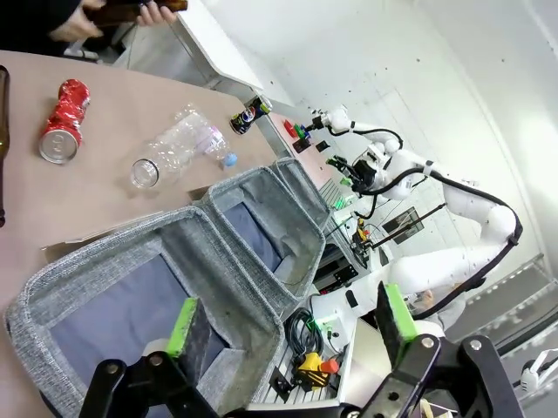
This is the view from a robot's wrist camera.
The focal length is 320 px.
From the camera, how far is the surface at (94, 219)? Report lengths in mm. approx. 342 millimetres
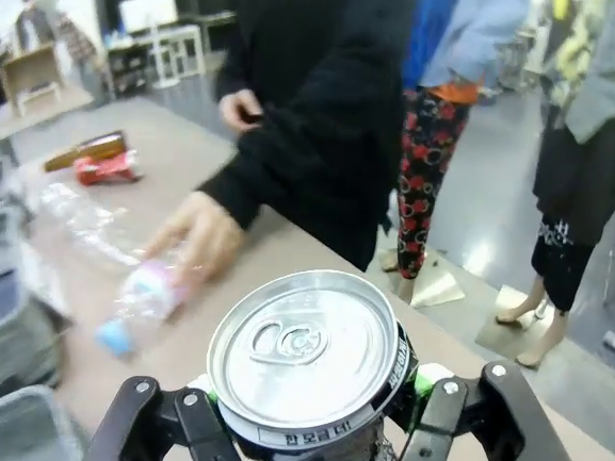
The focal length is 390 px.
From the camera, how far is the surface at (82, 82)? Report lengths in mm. approx. 3829 millimetres
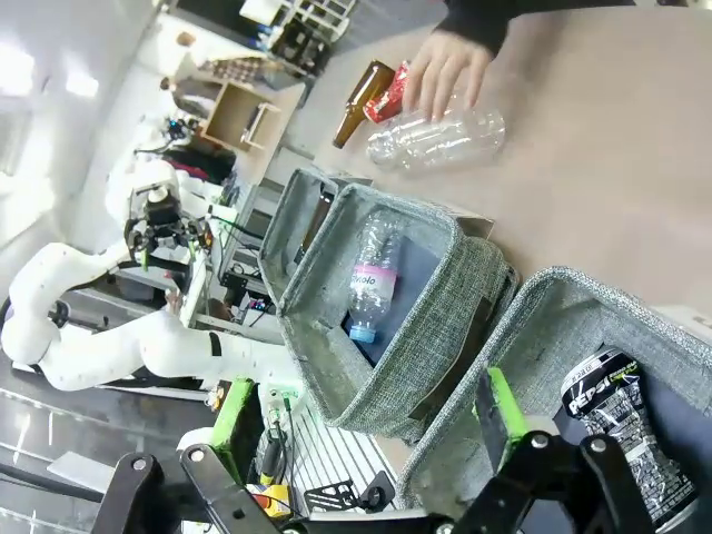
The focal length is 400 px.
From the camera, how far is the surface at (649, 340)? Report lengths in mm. approx. 228 millimetres
